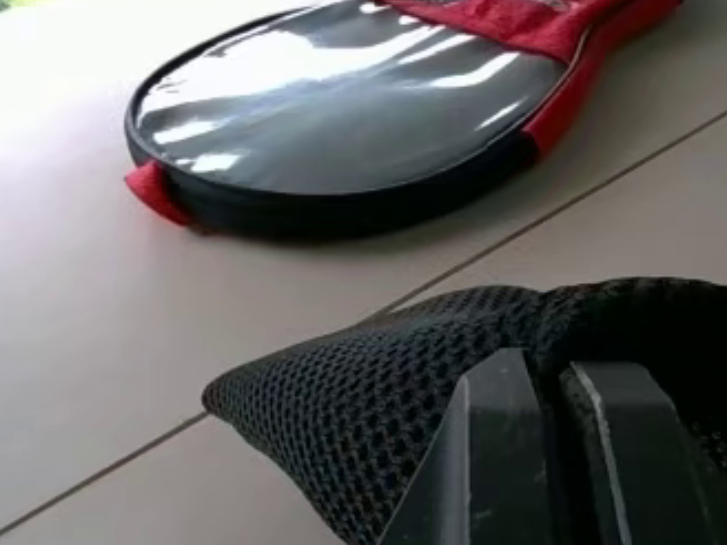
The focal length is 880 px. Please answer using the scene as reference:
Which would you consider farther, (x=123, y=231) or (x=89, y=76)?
(x=89, y=76)

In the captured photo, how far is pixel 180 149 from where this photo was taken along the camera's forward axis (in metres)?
0.33

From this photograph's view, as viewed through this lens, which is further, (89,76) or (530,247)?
(89,76)

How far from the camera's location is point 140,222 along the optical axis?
13.04 inches

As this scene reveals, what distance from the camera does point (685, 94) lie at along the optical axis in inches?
13.69

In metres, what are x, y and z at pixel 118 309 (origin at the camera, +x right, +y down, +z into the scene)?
(-0.077, 0.012, 0.288)

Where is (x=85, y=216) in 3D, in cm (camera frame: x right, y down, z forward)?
(-10.2, -2.0, 33.9)

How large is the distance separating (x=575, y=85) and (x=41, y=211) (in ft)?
0.69

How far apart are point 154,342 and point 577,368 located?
0.661ft

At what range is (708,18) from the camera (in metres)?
0.40

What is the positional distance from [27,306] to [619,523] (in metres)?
0.27

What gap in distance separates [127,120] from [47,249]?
65 millimetres

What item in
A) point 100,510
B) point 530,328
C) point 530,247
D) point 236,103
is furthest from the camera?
point 236,103

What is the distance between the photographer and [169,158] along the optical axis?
33.1 centimetres

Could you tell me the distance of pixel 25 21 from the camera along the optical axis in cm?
52.4

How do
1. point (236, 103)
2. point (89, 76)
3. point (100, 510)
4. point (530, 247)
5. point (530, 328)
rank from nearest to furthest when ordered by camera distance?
point (530, 328), point (100, 510), point (530, 247), point (236, 103), point (89, 76)

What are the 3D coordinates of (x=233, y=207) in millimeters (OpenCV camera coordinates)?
(-44, -22, 313)

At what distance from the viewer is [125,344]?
0.27 metres

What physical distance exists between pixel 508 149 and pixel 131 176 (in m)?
0.14

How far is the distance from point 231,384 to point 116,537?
64 millimetres

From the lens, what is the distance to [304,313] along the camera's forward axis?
10.73 inches

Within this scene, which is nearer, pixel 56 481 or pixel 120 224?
pixel 56 481

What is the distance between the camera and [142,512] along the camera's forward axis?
0.22m
